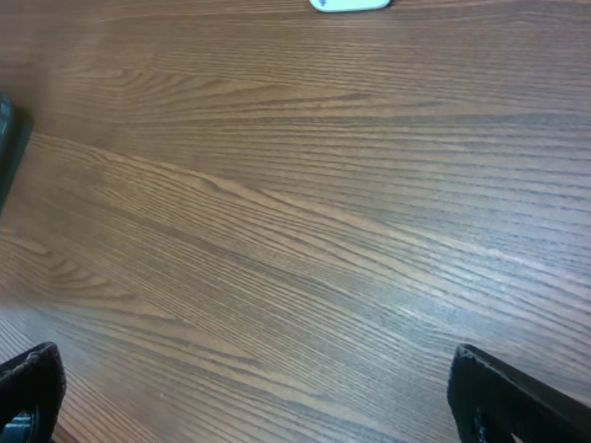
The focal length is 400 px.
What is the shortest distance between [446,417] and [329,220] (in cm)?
18.7

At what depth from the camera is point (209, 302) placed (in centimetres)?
42.0

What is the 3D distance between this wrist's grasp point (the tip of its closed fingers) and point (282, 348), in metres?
0.297

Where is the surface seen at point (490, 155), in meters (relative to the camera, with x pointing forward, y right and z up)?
(0.350, 0.162, 0.055)

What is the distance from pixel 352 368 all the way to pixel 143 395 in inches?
9.35

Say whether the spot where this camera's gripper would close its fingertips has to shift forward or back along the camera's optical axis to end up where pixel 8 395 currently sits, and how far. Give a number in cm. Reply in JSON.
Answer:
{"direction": "back", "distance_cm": 2.5}

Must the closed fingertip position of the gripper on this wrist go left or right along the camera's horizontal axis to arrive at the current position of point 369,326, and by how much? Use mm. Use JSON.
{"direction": "right", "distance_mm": 74}

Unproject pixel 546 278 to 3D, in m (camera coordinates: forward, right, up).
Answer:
(0.317, 0.185, -0.043)

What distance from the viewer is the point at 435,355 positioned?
332 mm

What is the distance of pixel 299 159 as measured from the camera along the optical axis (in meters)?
0.418

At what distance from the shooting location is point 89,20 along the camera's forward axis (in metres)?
0.626

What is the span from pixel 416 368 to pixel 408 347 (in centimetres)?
1.7

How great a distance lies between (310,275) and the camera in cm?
38.6

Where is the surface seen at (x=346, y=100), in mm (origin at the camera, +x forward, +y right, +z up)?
(412, 51, 123)

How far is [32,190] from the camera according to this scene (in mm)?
584

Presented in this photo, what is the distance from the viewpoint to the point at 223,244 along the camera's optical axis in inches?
16.92

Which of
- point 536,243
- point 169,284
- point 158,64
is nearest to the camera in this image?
point 536,243

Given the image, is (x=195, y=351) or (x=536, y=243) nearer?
(x=536, y=243)

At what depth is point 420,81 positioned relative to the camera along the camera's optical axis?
0.388 m

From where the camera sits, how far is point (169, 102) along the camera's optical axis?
1.674ft

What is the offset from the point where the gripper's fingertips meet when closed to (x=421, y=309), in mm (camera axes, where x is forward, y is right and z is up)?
(248, 113, -38)

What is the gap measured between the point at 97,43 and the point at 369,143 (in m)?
0.485

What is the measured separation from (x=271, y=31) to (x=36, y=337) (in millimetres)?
505

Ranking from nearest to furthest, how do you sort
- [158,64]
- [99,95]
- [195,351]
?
[195,351] < [158,64] < [99,95]

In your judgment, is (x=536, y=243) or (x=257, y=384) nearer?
(x=536, y=243)

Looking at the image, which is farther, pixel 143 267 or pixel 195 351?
pixel 143 267

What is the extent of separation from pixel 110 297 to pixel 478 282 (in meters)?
0.402
